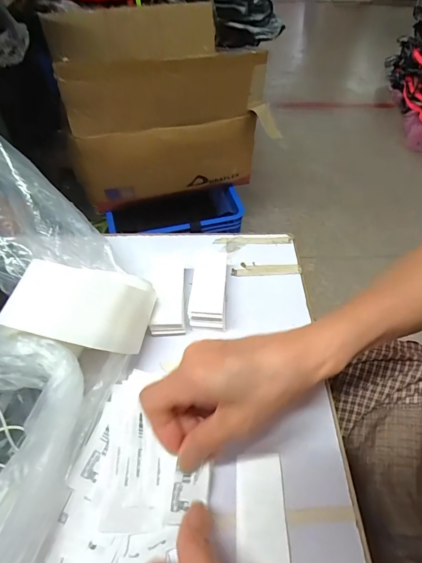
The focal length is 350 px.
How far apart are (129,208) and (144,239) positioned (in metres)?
0.730

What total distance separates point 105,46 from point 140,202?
0.428 m

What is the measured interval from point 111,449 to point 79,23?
1.102 metres

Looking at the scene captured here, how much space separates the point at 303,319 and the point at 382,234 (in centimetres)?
186.5

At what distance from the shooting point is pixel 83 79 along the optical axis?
0.811 metres

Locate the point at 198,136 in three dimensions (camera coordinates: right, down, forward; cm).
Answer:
(-3.1, -39.1, 95.9)

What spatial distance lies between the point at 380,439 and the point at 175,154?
86.9 cm

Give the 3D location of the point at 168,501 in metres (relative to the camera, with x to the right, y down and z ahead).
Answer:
(-0.029, 0.152, 0.245)

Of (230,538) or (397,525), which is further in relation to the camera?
(397,525)

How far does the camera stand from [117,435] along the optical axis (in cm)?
25.7

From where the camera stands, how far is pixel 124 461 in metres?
0.249

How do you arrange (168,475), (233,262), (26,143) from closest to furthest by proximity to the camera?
(168,475) < (233,262) < (26,143)

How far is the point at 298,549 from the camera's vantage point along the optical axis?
0.778 feet

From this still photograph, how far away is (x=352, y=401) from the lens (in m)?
0.354

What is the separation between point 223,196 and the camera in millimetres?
1193

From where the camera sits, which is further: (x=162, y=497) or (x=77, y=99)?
(x=77, y=99)

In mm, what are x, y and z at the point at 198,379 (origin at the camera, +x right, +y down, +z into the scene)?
(-7, 60, 216)

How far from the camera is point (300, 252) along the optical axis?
129.3 cm

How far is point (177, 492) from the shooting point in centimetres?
24.2

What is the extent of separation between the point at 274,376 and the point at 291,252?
208 millimetres

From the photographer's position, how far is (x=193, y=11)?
1.045 metres

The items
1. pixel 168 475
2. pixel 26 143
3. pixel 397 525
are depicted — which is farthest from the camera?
pixel 26 143

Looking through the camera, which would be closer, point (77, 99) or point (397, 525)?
point (397, 525)
